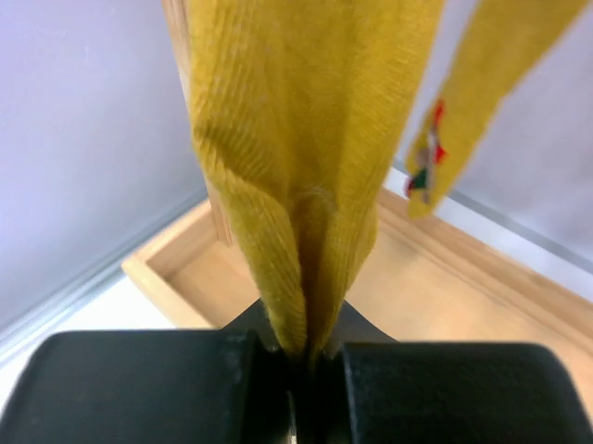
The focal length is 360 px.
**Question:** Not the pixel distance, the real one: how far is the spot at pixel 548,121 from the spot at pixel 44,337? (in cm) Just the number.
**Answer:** 52.4

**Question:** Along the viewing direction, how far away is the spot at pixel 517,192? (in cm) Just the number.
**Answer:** 42.1

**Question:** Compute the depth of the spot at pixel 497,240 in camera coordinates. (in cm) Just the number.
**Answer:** 41.1

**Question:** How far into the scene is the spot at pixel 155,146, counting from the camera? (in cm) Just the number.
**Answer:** 40.3

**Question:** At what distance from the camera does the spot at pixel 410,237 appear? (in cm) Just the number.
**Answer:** 38.5

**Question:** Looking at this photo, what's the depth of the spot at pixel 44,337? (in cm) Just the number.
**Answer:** 32.7

